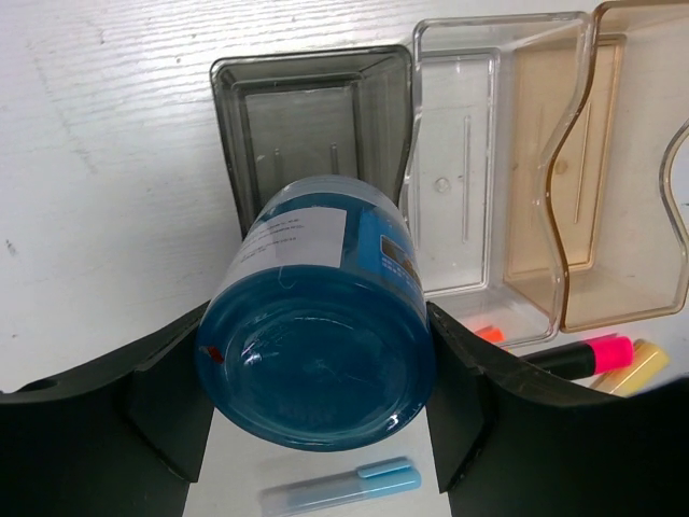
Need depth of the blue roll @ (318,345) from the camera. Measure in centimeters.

10.9 centimeters.

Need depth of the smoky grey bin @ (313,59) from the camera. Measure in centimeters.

21.9 centimeters.

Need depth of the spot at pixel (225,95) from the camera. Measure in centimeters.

21.6 centimeters.

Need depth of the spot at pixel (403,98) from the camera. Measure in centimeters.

17.8 centimeters.

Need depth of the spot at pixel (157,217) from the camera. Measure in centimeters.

23.3 centimeters.

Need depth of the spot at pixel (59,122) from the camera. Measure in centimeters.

20.9 centimeters.

